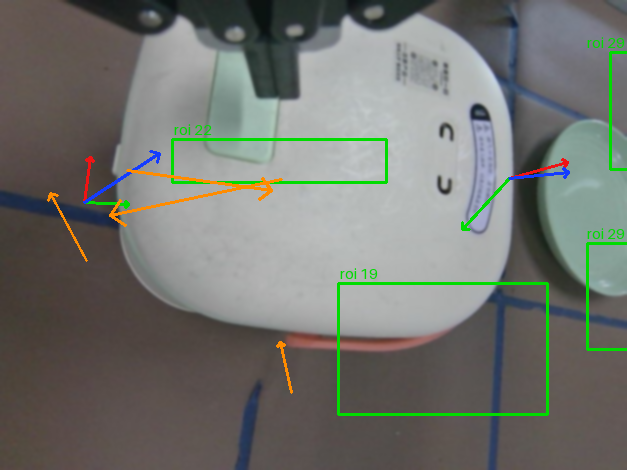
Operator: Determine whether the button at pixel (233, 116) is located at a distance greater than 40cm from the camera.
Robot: No.
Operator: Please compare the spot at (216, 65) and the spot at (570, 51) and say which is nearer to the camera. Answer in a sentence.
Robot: The spot at (216, 65) is nearer.
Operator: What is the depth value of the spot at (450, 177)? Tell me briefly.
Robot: Roughly 20.4cm from the viewpoint.
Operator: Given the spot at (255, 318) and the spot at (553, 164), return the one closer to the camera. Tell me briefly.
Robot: The spot at (255, 318).
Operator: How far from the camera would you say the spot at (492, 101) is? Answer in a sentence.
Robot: The depth is 22.4cm.
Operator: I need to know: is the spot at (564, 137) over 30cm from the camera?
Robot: Yes.
